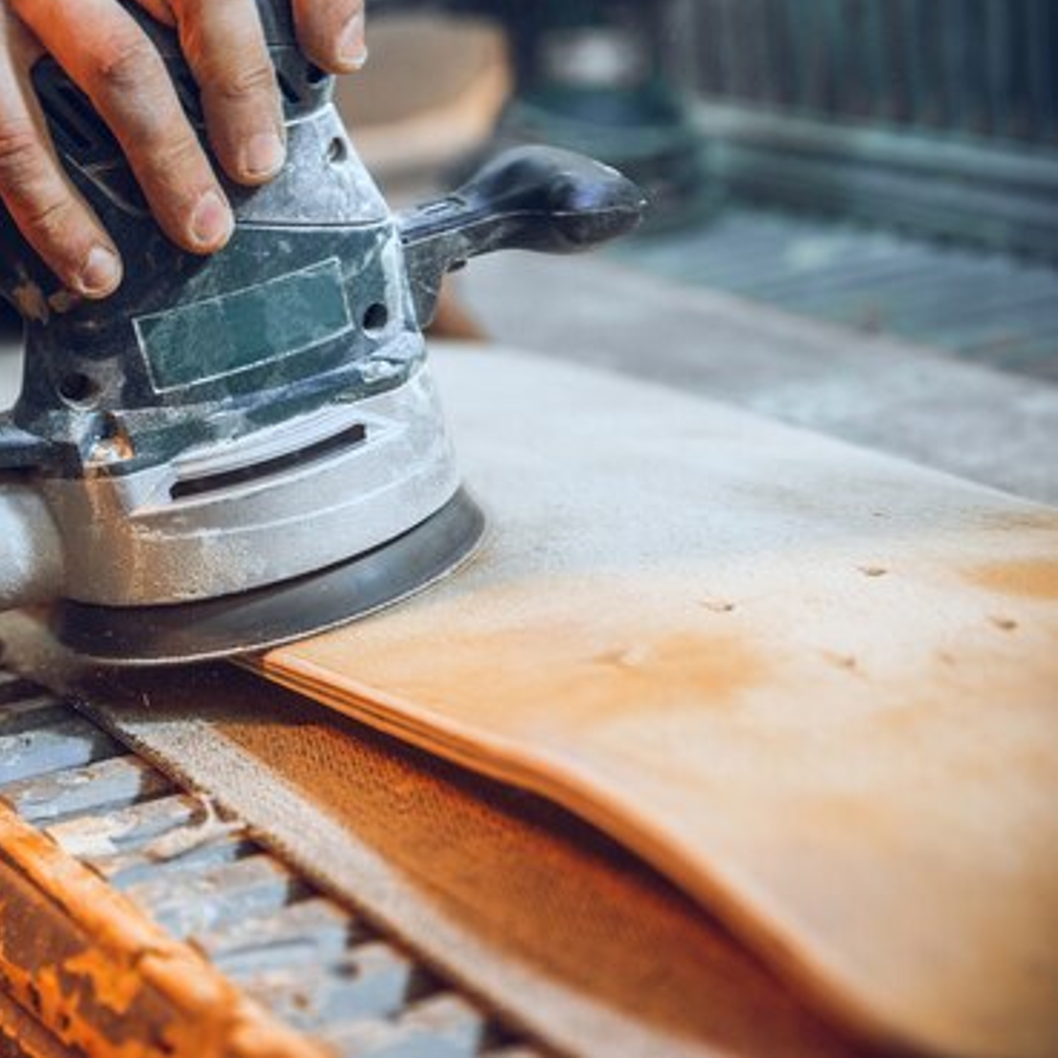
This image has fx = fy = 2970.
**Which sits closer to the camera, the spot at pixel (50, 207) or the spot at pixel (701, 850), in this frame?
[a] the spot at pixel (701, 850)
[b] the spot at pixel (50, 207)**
[a]

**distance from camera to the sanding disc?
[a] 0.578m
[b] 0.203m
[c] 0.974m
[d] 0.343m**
[c]

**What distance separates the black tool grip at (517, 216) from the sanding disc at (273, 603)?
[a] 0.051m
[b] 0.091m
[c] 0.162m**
[c]

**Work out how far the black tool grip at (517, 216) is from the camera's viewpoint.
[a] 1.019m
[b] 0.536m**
[a]

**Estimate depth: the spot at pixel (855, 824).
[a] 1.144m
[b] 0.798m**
[b]

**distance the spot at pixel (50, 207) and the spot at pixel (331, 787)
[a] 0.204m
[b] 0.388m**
[a]

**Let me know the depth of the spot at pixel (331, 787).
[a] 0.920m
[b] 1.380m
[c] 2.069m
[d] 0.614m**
[a]

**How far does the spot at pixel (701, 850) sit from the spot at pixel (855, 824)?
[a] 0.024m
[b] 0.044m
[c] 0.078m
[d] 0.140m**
[b]

